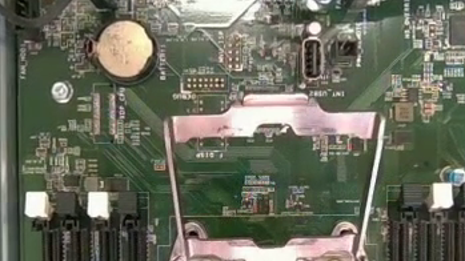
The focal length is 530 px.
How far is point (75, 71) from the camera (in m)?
0.19
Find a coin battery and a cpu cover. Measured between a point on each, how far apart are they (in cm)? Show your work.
Coin battery: at (125, 48), depth ≈ 18.4 cm
Cpu cover: at (272, 119), depth ≈ 19.0 cm
Gap in the image plane ≈ 5.7 cm
Depth gap = 19.0 - 18.4 = 0.6 cm
Straight-line distance = √(gap in the image plane² + depth gap²) = √(5.7² + 0.6²) = 5.7 cm
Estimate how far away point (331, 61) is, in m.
0.19
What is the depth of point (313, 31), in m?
0.18
